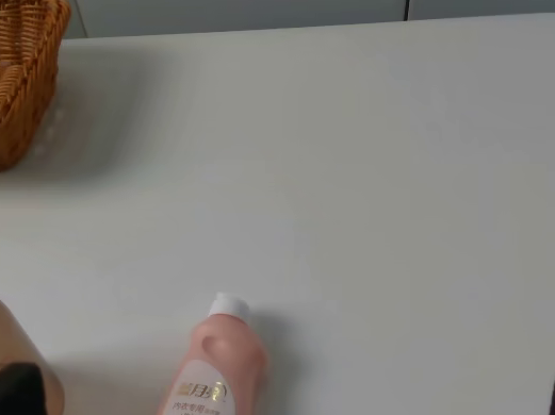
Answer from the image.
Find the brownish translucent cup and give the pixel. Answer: I can't see the brownish translucent cup here.
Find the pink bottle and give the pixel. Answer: [207, 384]
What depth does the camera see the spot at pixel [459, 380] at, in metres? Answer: approx. 0.386 m
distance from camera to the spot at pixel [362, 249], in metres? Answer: approx. 0.459 m
